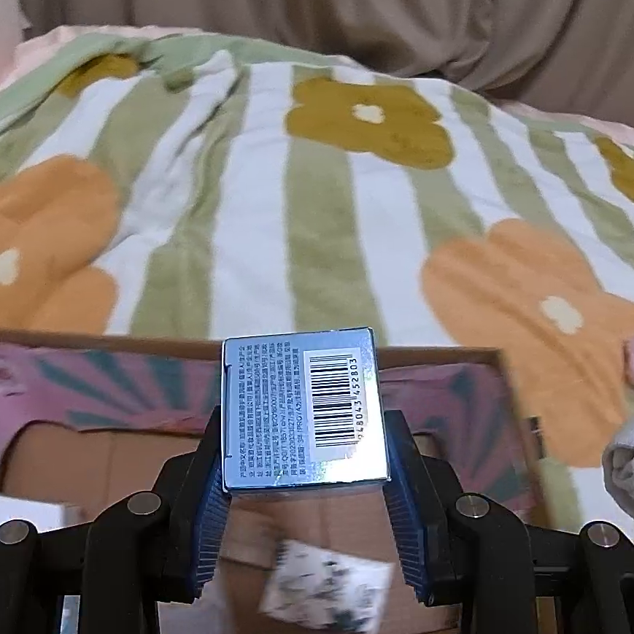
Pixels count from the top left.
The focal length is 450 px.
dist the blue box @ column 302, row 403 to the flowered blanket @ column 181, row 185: 16.4 in
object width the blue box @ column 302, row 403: 1.4 in
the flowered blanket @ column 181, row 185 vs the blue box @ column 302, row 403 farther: the flowered blanket
